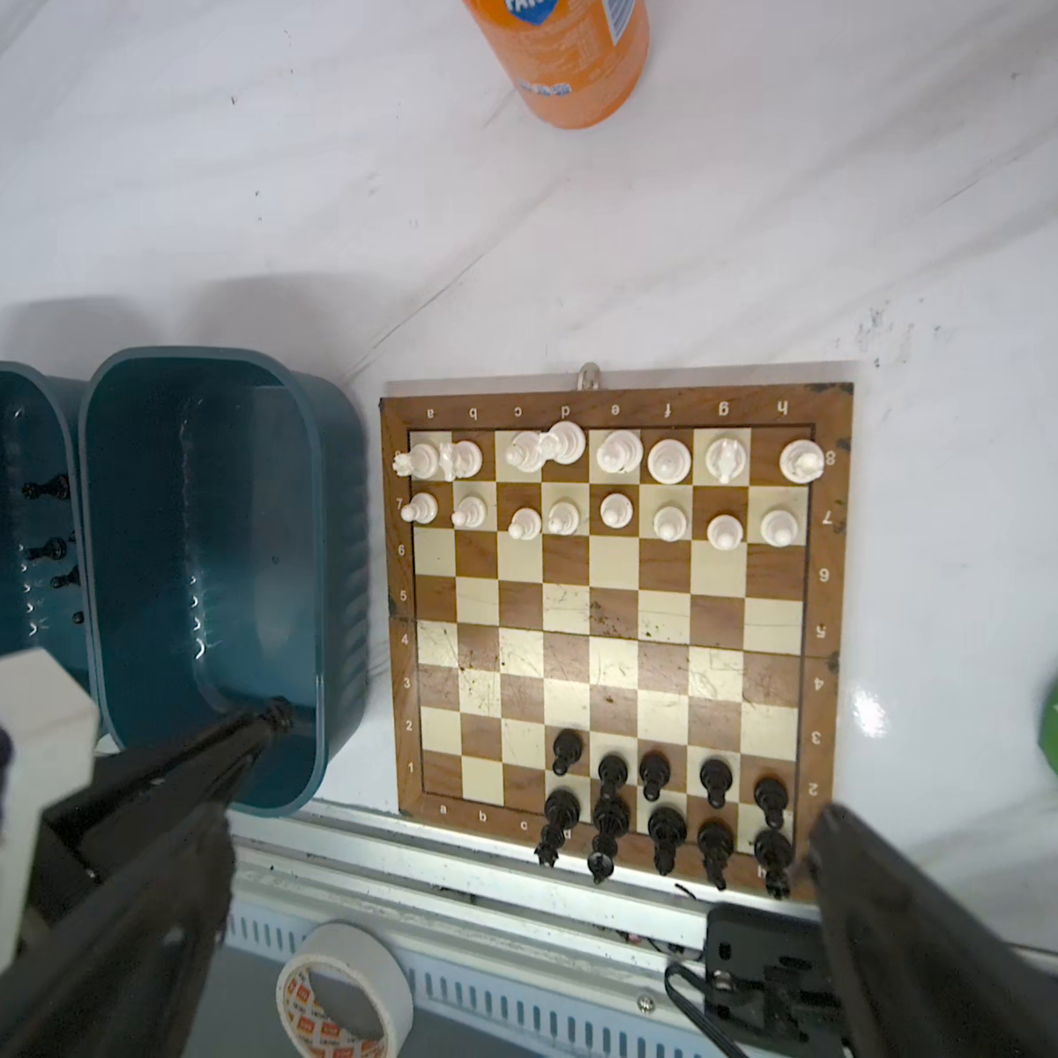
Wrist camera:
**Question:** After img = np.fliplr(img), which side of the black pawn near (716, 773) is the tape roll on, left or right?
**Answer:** Right.

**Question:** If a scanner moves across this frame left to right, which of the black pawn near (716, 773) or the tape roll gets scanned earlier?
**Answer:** The tape roll.

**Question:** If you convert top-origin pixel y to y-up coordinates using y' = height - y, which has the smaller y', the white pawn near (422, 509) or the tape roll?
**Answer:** The tape roll.

